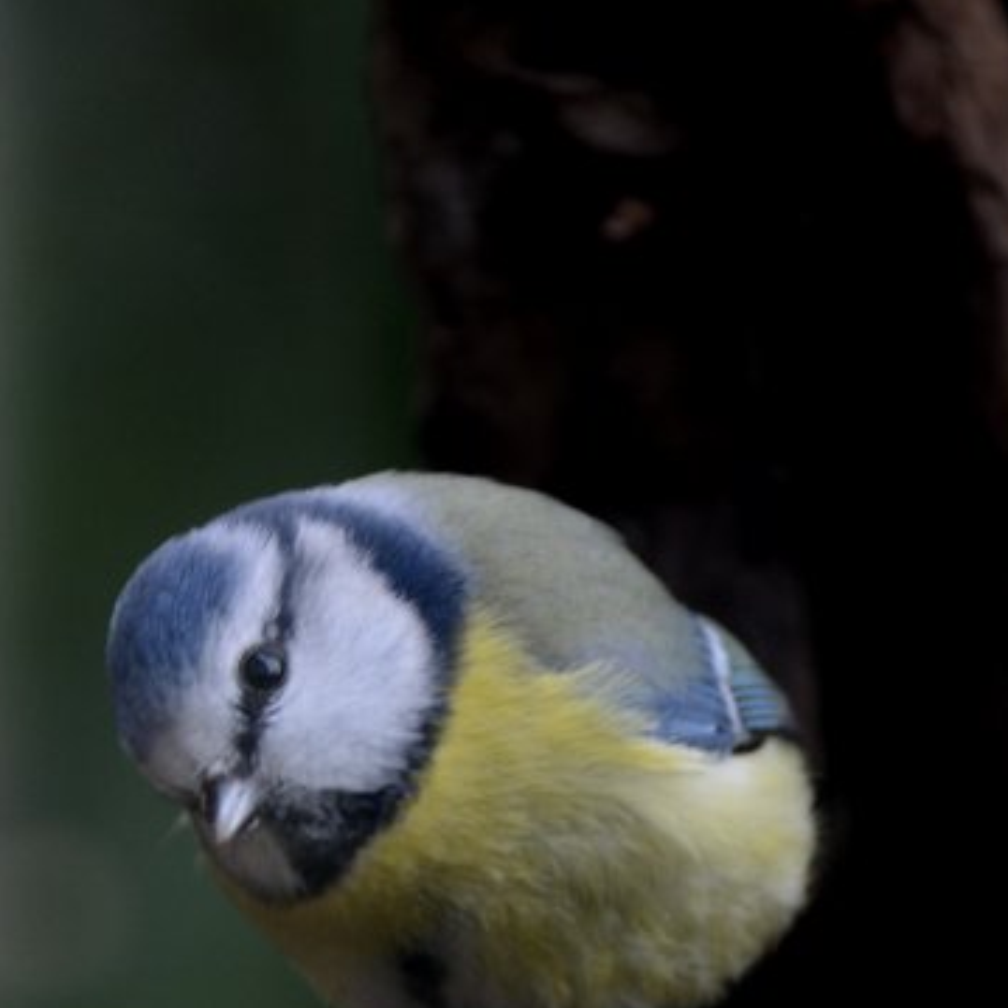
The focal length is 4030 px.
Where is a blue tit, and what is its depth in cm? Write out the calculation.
Location: (470, 776)
Endpoints: (169, 540), (723, 992)
Size in pixels = sqrt((723 - 169)^2 + (992 - 540)^2) = 715 px
Actual size: about 5.8 cm
Depth = focal length * actual size / size in pixels = 4030 * 5.8 / 715 = 32.7 cm
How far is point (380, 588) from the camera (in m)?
0.32
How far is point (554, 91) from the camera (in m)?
0.35
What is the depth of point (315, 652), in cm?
31.3
